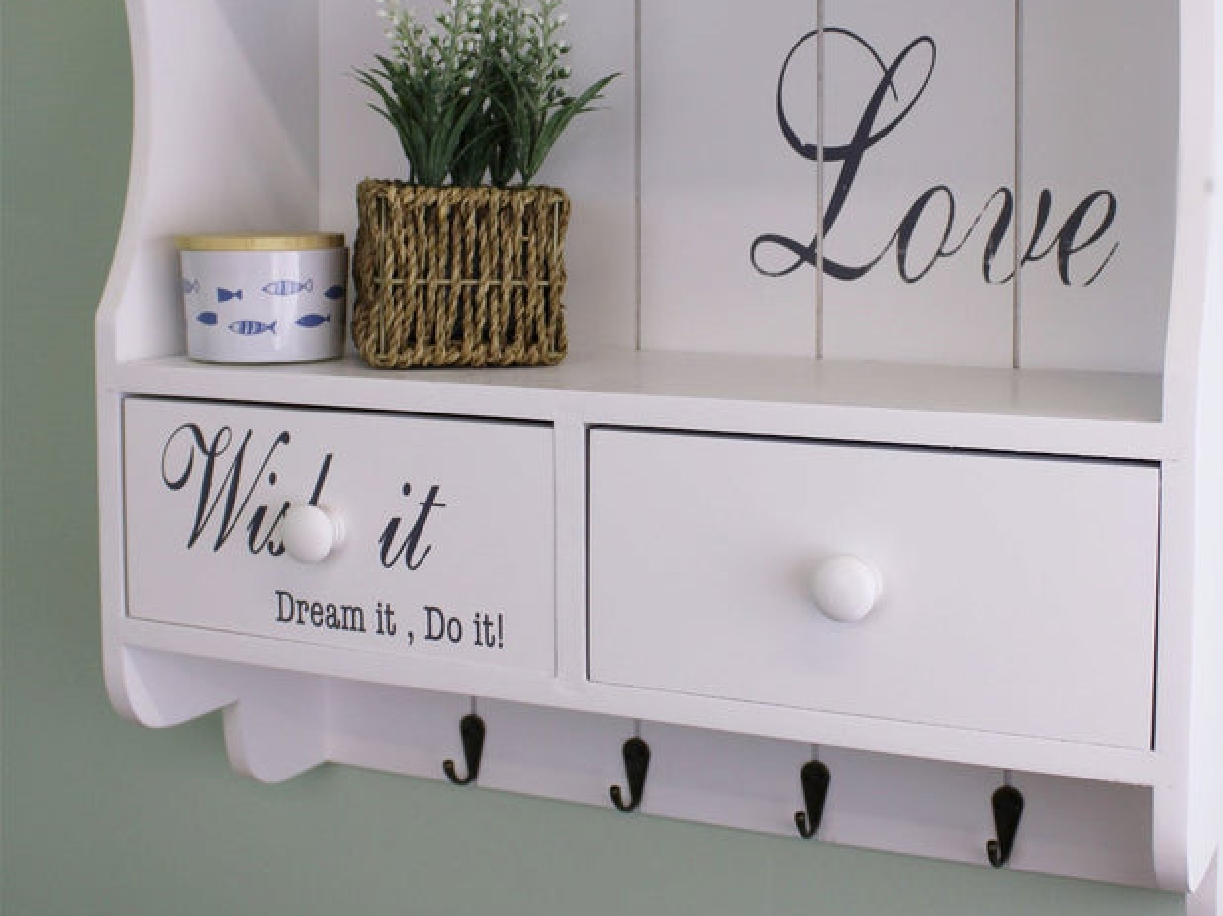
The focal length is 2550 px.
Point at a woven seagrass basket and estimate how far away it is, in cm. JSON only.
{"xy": [460, 275], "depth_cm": 132.6}
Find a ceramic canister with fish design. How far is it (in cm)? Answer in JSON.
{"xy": [264, 297], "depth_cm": 135.9}
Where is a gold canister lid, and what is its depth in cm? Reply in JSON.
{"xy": [258, 242], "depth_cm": 135.5}
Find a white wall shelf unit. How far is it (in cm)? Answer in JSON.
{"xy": [756, 222], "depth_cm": 139.5}
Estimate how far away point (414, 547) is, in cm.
129.8
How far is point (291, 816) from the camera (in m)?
1.557
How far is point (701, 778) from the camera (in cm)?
141.4
